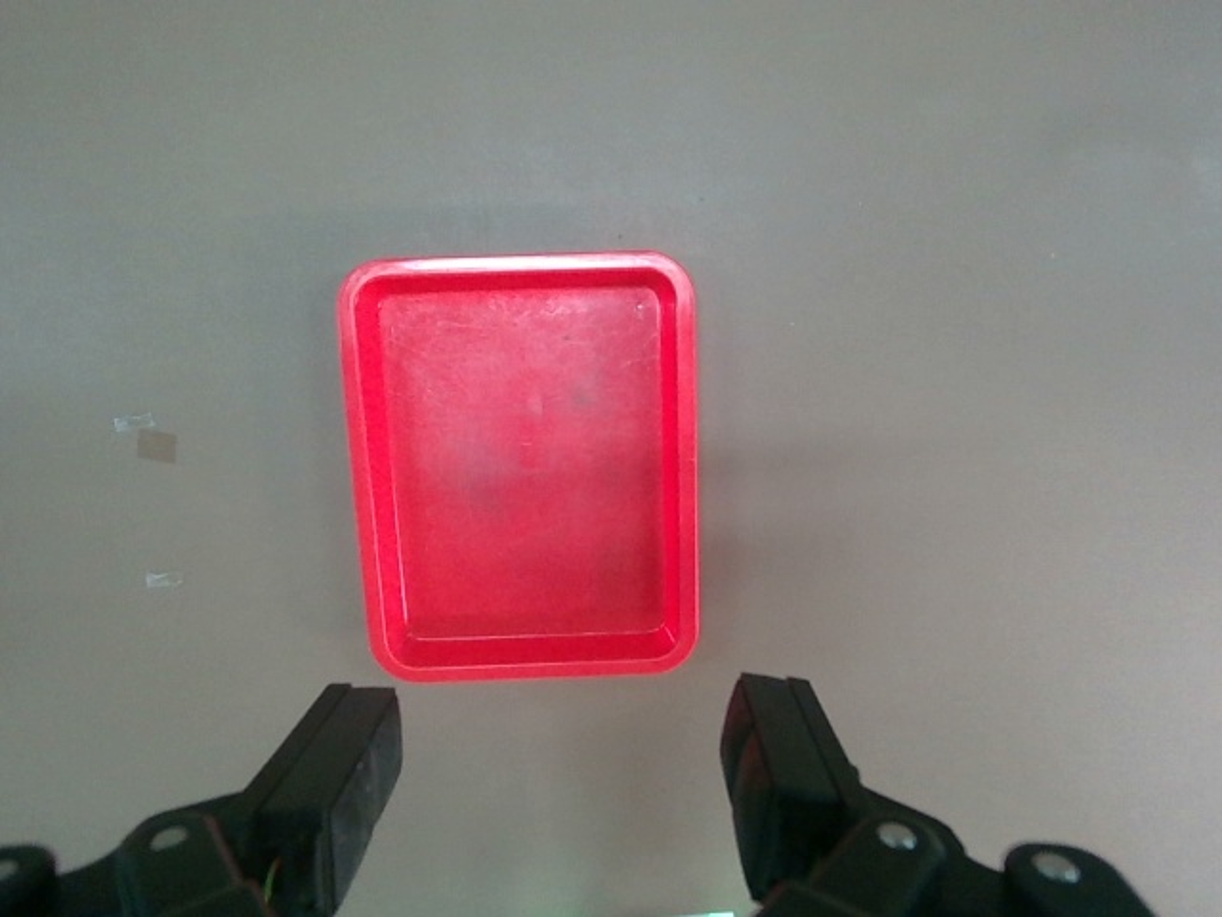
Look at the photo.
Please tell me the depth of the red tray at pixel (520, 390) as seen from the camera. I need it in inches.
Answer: 23.0
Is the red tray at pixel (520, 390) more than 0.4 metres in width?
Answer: No.
